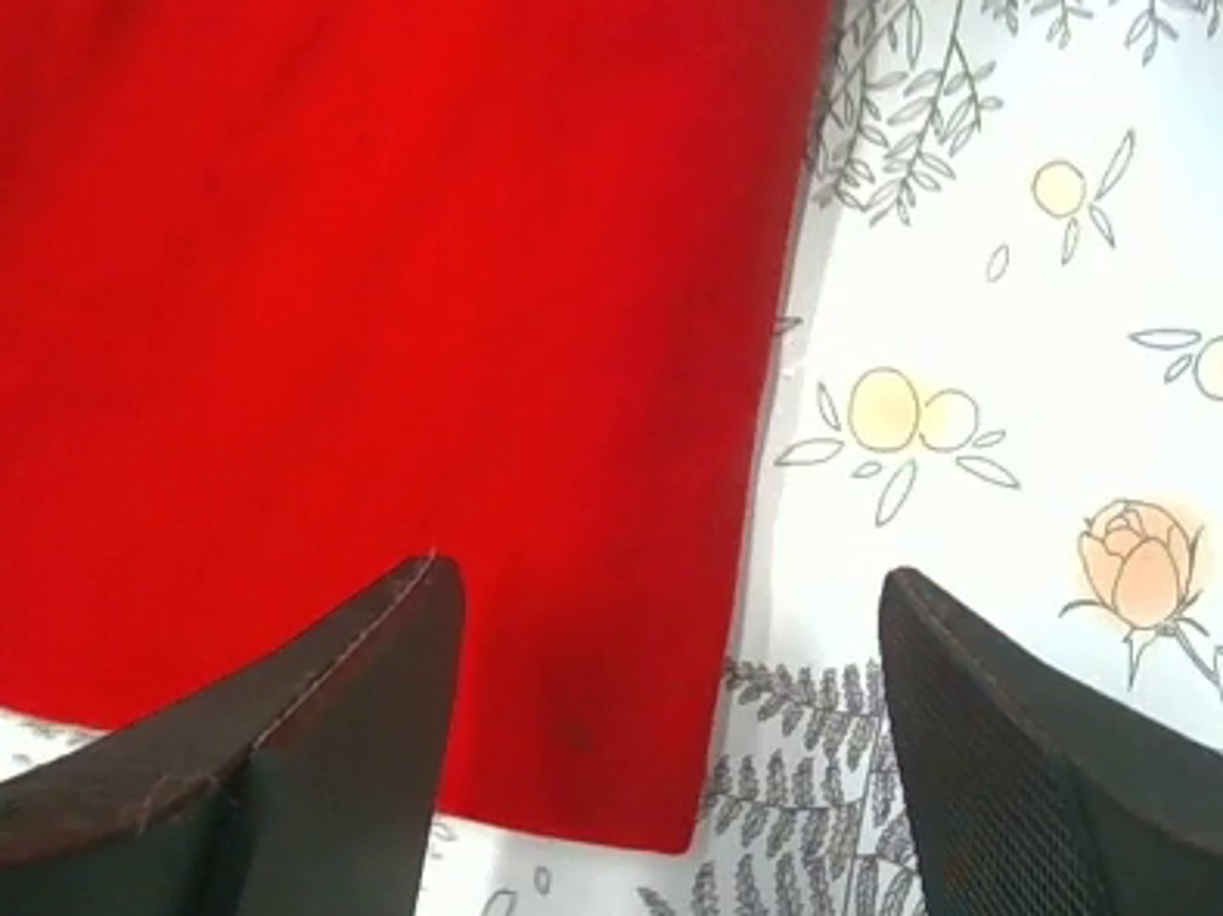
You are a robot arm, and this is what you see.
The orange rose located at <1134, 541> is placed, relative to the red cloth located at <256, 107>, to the right in this shot.
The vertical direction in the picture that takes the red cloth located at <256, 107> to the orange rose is down.
